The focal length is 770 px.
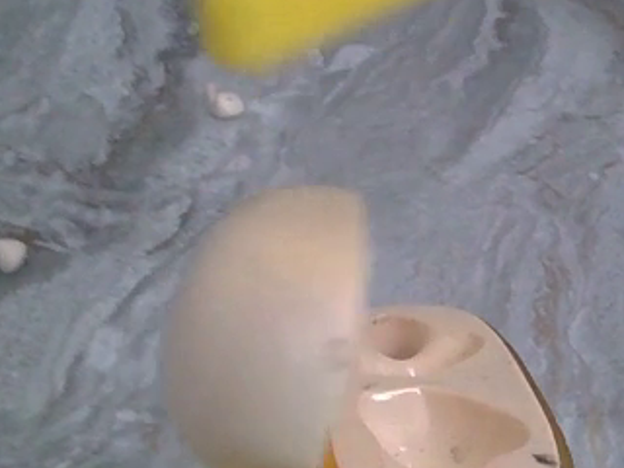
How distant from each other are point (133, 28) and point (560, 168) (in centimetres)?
28.1

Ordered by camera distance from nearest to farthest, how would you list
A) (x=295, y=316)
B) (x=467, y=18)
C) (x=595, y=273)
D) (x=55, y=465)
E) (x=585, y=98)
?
(x=295, y=316) → (x=55, y=465) → (x=595, y=273) → (x=585, y=98) → (x=467, y=18)

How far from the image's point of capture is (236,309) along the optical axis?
64 millimetres

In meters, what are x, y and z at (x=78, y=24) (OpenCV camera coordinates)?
(-0.146, -0.133, 0.506)

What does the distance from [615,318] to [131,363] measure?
8.77 inches

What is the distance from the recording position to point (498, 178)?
406 millimetres

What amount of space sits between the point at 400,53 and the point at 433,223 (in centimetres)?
13.7

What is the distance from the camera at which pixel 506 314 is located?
0.353m

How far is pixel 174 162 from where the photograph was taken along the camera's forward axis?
42.8cm

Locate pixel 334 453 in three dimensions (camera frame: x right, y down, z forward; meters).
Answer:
(0.002, 0.018, 0.065)

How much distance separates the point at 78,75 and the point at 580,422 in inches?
13.65

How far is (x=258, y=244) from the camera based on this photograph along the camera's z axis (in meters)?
0.069

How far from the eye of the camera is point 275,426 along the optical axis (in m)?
0.064

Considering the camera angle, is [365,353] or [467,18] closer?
[365,353]

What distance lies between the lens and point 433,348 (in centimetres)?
7.7

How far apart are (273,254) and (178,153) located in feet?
1.225

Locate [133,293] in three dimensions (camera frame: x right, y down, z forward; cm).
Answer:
(-8.3, 2.8, 37.6)

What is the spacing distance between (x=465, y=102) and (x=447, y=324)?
1.248 feet

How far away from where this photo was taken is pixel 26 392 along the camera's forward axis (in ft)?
1.141

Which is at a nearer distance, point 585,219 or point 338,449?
point 338,449

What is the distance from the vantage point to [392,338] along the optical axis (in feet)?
0.265

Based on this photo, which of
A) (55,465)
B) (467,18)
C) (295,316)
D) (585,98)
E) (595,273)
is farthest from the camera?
(467,18)

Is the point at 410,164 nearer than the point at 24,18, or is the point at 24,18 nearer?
the point at 410,164
